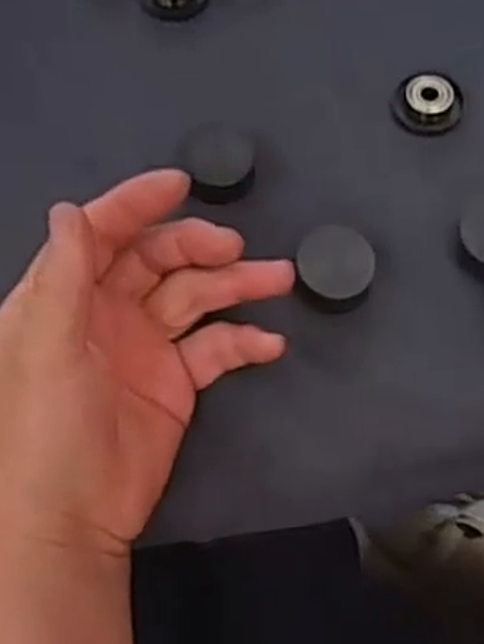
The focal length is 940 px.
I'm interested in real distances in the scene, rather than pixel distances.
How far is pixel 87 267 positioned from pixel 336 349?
4.39 inches

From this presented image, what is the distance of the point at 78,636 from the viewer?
1.023ft

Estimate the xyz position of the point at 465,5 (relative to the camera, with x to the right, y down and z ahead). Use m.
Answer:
(0.112, -0.157, 0.468)

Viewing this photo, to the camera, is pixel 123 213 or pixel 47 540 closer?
pixel 47 540

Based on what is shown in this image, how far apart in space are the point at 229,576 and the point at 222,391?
149 millimetres

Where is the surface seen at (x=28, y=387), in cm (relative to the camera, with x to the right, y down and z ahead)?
(-6.8, 2.2, 31.2)

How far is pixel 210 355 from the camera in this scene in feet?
1.188

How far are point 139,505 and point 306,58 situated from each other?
243 millimetres

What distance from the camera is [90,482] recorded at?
0.321 metres

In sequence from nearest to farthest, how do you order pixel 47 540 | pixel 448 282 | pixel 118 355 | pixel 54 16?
1. pixel 47 540
2. pixel 118 355
3. pixel 448 282
4. pixel 54 16

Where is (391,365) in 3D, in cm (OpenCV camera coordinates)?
(6.1, 1.8, 37.6)

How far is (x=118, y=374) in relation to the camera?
0.348 meters

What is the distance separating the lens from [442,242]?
402mm

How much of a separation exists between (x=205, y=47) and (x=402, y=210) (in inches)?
5.19

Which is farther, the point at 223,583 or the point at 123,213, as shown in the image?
the point at 223,583

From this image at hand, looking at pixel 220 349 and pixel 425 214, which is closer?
pixel 220 349

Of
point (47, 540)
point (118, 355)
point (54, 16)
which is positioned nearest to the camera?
point (47, 540)

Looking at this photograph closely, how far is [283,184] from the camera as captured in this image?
1.425ft

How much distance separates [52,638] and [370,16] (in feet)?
1.082

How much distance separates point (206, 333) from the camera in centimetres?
36.2

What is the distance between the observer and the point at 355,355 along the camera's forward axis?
380mm

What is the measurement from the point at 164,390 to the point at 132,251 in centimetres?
5.4

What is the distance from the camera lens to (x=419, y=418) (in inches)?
14.41
